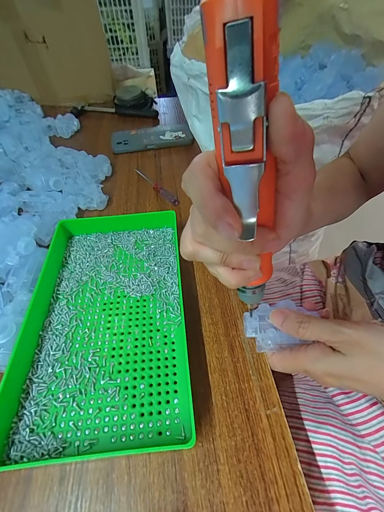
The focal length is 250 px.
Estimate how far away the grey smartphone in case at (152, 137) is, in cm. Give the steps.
Edge pixels: (111, 143), (191, 133)
Actual size across the line of sight ~ 17.3 cm
Apparent size = sqrt((191 - 111)**2 + (143 - 133)**2) = 81 px
Depth = focal length * actual size / apparent size = 250 * 17.3 / 81 = 53.4 cm
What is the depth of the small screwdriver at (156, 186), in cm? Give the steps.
Edge pixels: (134, 170), (178, 204)
Actual size across the line of sight ~ 9.2 cm
Apparent size = sqrt((178 - 134)**2 + (204 - 170)**2) = 56 px
Depth = focal length * actual size / apparent size = 250 * 9.2 / 56 = 41.1 cm
